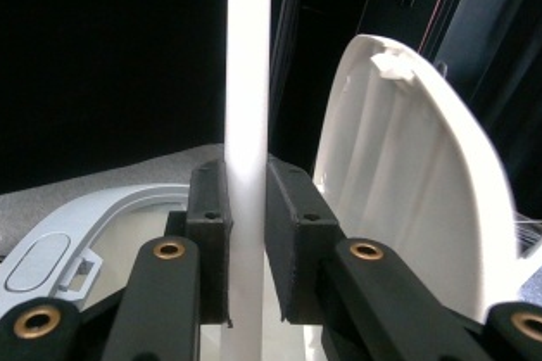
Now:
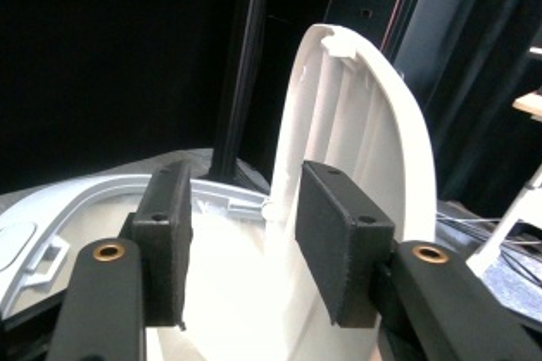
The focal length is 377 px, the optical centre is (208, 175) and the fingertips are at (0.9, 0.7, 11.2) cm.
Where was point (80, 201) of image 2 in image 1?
[113, 212]
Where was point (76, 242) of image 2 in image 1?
[109, 256]
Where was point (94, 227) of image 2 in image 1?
[127, 238]
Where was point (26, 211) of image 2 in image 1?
[60, 222]
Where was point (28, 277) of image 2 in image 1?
[62, 293]
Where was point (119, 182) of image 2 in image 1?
[150, 192]
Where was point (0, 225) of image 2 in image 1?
[35, 237]
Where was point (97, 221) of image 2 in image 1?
[130, 232]
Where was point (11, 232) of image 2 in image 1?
[45, 245]
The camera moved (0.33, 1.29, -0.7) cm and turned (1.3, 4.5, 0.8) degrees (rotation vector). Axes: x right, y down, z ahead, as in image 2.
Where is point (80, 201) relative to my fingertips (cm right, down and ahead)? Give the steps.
In image 1: (113, 212)
Lens distortion: small
Without the rotation = (113, 212) rotated by (-1.3, -4.5, -0.8) degrees = (81, 223)
Parallax in y = 223 - 201 = 22 px
Pixels from centre = 223 - 175 = 48 px
Depth = (focal length * move down - pixels from centre * move ahead) / parallax = (377 * 1.29 - 48 * (-0.7)) / 22 = (486.33 - (-33.6)) / 22 = 519.93 / 22 = 23.6 cm
Right of the camera = (x - centre x) * depth / focal length = (80 - 208) * 23.6 / 377 = -8.0 cm
Down from the camera = (y - centre y) * depth / focal length = (201 - 175) * 23.6 / 377 = 1.6 cm
Offset = (right, down, depth) - fingertips = (-8.0, 1.6, 23.6) - (0.9, 0.7, 11.2) = (-8.9, 0.9, 12.4) cm
Is that point where the fingertips would close? no
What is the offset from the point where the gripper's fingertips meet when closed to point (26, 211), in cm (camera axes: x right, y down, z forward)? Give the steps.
In image 1: (60, 222)
Lens distortion: small
Without the rotation = (60, 222) rotated by (-1.3, -4.5, -0.8) degrees = (25, 235)
Parallax in y = 235 - 211 = 24 px
Pixels from centre = 235 - 175 = 60 px
Depth = (focal length * move down - pixels from centre * move ahead) / parallax = (377 * 1.29 - 60 * (-0.7)) / 24 = (486.33 - (-42)) / 24 = 528.33 / 24 = 22.0 cm
Right of the camera = (x - centre x) * depth / focal length = (26 - 208) * 22.0 / 377 = -10.6 cm
Down from the camera = (y - centre y) * depth / focal length = (211 - 175) * 22.0 / 377 = 2.1 cm
Offset = (right, down, depth) - fingertips = (-10.6, 2.1, 22.0) - (0.9, 0.7, 11.2) = (-11.5, 1.4, 10.8) cm
Is that point where the fingertips would close? no
